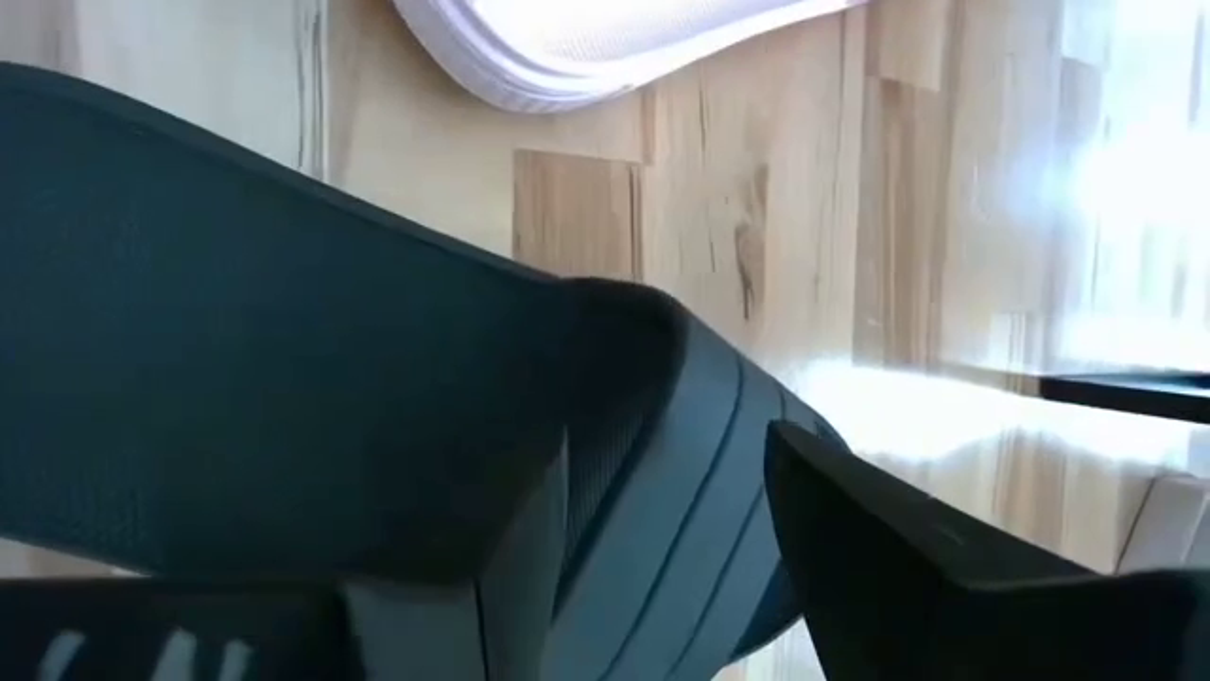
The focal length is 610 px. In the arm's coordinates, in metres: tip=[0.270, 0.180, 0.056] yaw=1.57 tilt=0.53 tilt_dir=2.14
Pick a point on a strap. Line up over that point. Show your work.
Strap: at (643, 471)
Going straight down, the gripper lands at: (610, 417)
Gap right in the picture ~ 0.003 m
Gap up in the picture ~ -0.011 m
Picture right, in the arm's axes = (cos(yaw), sin(yaw)) = (cos(1.57), sin(1.57)) = (0.001, 1.000)
Picture up, in the arm's axes = (-sin(yaw), cos(yaw)) = (-1.000, 0.001)
Move = gap right * picture right + gap up * picture up = 0.003 * (0.001, 1.000) + (-0.011) * (-1.000, 0.001) = (0.011, 0.003) m
Target = tip + move = (0.270, 0.180) + (0.011, 0.003) = (0.281, 0.183) m
Distance to move = sqrt(0.011**2 + 0.003**2) = 0.011 m
Lined up to begin with (within 0.02 m)? 0.011 < 0.02, so yes
